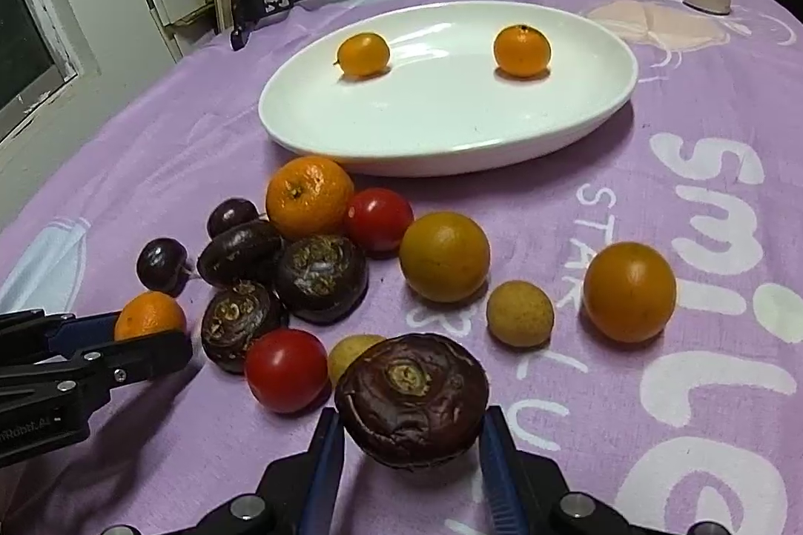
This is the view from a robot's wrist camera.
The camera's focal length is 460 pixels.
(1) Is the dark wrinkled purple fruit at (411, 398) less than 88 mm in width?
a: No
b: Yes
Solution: b
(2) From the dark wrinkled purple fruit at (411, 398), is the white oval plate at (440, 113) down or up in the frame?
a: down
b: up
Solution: b
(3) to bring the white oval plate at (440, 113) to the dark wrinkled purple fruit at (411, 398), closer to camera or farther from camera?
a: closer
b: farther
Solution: a
